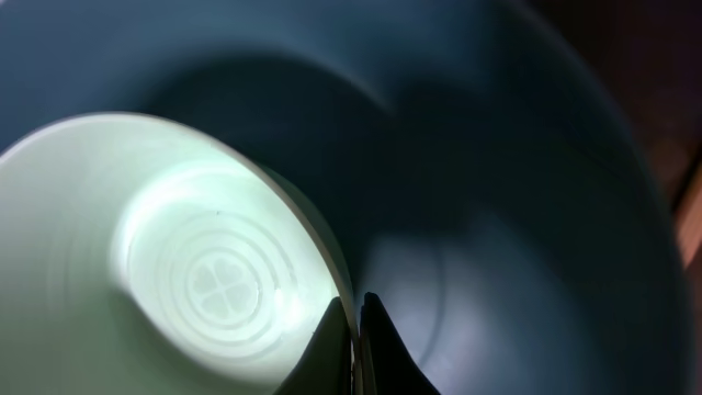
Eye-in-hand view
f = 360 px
3D distance between the point at <244, 126> and the point at <630, 354> (cm): 14.8
the point at <17, 183> ↔ the point at <70, 376> distance (cm): 6.9
Distance (the point at <486, 86>, the point at <501, 191>) (cm): 3.3
